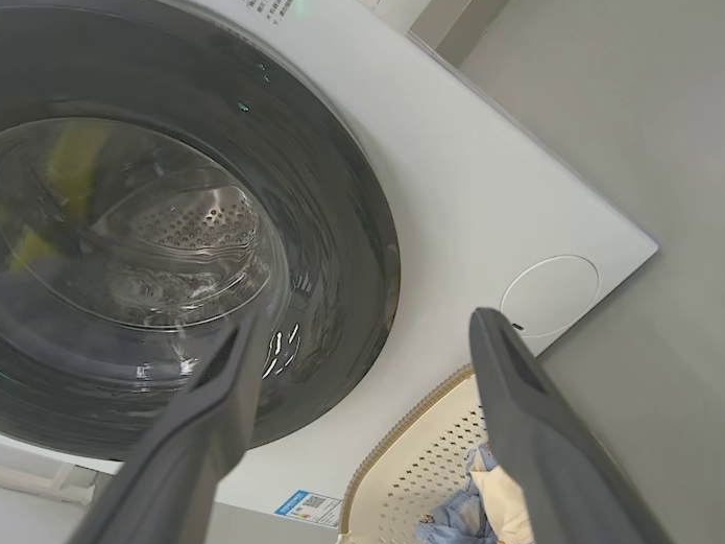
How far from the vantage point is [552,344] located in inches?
23.99

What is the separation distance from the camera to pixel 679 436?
18.16 inches

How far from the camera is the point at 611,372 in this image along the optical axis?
1.761ft

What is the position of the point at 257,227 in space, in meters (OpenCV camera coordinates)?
(-0.098, -0.042, 0.473)

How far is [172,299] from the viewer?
0.531 m

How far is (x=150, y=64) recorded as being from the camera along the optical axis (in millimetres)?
307

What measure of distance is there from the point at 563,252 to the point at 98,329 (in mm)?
474

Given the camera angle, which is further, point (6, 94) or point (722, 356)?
point (722, 356)

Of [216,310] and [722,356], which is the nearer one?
[722,356]

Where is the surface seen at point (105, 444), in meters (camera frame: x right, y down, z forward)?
(-0.262, 0.175, 0.526)

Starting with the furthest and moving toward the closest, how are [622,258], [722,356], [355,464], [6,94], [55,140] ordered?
[355,464] → [622,258] → [722,356] → [55,140] → [6,94]

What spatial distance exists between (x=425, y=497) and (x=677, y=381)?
0.965 ft

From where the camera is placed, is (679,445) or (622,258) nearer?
(679,445)

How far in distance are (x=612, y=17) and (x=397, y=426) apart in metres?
0.676

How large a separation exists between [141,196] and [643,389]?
50.3cm

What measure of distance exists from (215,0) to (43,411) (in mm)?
424

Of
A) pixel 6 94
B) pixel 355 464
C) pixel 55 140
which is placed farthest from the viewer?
pixel 355 464

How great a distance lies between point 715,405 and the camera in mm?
447

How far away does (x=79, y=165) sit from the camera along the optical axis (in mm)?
410

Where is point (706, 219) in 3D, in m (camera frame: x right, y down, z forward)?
(0.345, -0.052, 0.516)

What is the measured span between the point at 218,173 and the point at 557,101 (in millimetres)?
576

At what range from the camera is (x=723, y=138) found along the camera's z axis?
0.534 m

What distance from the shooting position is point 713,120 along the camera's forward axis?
552mm
